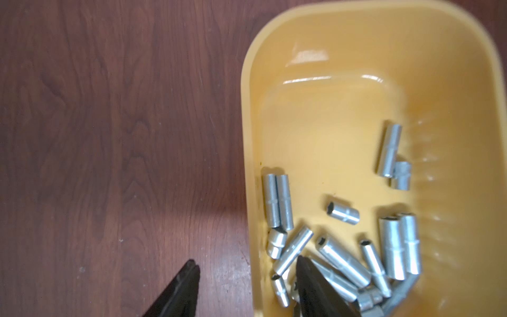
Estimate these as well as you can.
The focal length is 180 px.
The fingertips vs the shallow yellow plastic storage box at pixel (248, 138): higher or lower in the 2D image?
lower
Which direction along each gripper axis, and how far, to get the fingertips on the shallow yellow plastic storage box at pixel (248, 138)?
0.001 meters left, 0.049 meters up and 0.044 meters forward
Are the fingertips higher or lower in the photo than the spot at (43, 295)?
higher
